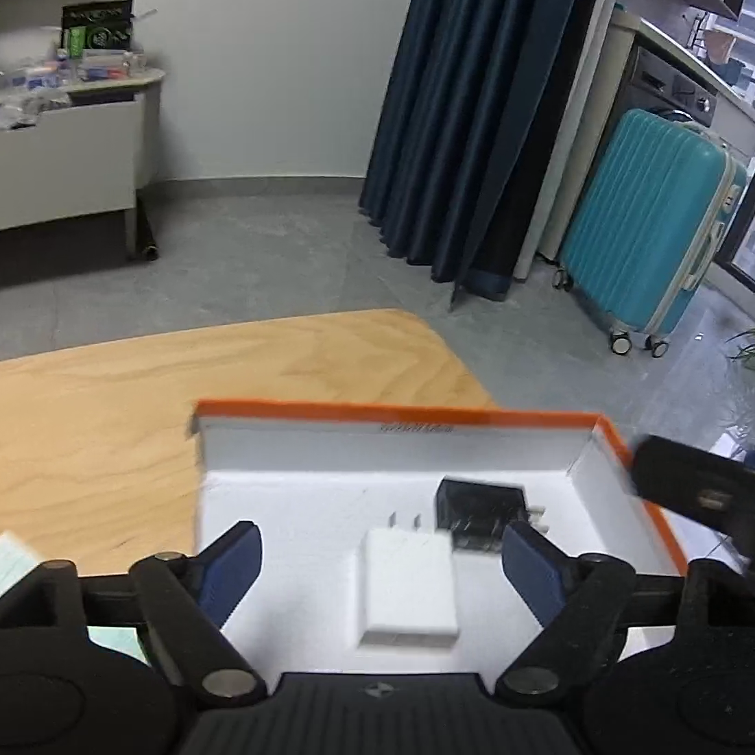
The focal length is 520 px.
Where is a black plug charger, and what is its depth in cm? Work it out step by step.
Pixel: (478, 511)
Endpoints: (477, 550), (485, 483)
Size in the image = √((485 − 477)² + (550 − 483)²) = 67 px
True size ≈ 3.2 cm
Distance = focal length × true size / size in the image = 520 × 3.2 / 67 = 24.8 cm
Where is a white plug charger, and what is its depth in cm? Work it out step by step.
Pixel: (410, 587)
Endpoints: (359, 586), (455, 583)
Size in the image = √((455 − 359)² + (586 − 583)²) = 96 px
True size ≈ 3.8 cm
Distance = focal length × true size / size in the image = 520 × 3.8 / 96 = 20.6 cm
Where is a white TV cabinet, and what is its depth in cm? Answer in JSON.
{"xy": [9, 172], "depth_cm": 66.4}
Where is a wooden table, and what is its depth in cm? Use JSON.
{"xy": [112, 398], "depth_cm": 26.0}
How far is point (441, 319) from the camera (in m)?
1.09
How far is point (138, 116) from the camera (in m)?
0.73
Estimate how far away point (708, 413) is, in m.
1.09
